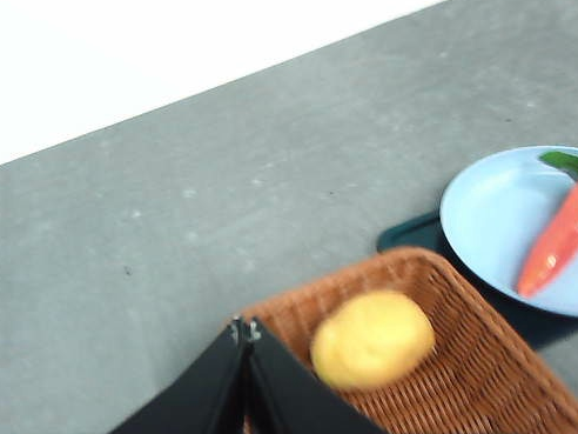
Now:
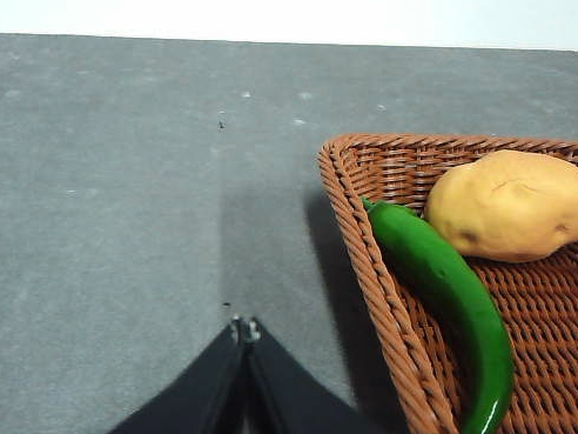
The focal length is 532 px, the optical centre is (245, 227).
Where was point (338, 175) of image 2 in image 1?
hidden
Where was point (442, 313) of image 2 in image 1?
out of view
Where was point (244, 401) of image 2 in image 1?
on the gripper
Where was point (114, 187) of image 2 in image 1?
[64, 400]
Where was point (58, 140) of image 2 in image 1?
out of view
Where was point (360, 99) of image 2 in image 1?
[236, 178]
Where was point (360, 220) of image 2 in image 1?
out of view
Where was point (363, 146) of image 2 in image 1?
hidden
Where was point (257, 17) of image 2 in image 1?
[116, 100]
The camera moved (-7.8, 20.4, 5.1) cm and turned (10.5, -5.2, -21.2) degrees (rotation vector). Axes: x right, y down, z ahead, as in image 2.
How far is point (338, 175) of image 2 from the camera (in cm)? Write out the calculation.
In image 1: hidden, so can't triangulate
Estimated depth ≈ 30.9 cm
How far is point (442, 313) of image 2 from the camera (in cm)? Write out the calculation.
In image 1: out of view, so can't triangulate
Estimated depth ≈ 27.4 cm
